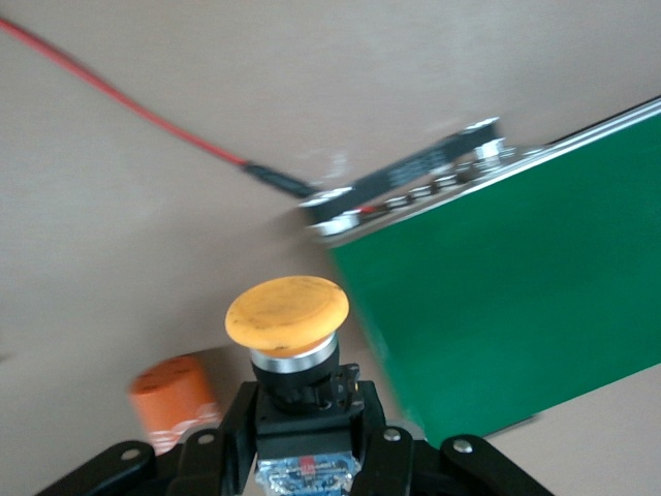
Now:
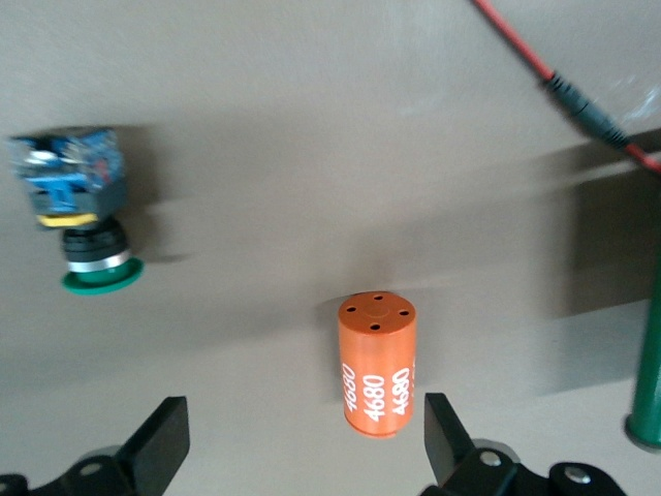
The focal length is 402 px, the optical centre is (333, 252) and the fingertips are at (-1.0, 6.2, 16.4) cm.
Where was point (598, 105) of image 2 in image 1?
[298, 175]
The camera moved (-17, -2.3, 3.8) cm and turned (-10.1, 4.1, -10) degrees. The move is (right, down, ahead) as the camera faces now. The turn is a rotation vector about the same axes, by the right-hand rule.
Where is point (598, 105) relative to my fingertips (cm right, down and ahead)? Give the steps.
In image 1: (298, 175)
Lens distortion: small
Without the rotation = (298, 175) rotated by (10.1, -4.1, 10) degrees = (287, 90)
Disparity in x = 287 - 598 = -311 px
Pixels from centre = 287 - 333 = -46 px
Depth = (focal length * move right - pixels from centre * move ahead) / disparity = (402 * (-17) - (-46) * 3.8) / (-311) = (-6834 - (-174.8)) / (-311) = -6659.2 / (-311) = 21.4 cm
Right of the camera ≈ 14.3 cm
Down from the camera ≈ -7.9 cm
From the fingertips = (right, down, depth) - fingertips = (14.3, -7.9, 21.4) - (-1.0, 6.2, 16.4) = (15.3, -14.1, 5.0) cm
Would the fingertips close on that exact spot? no
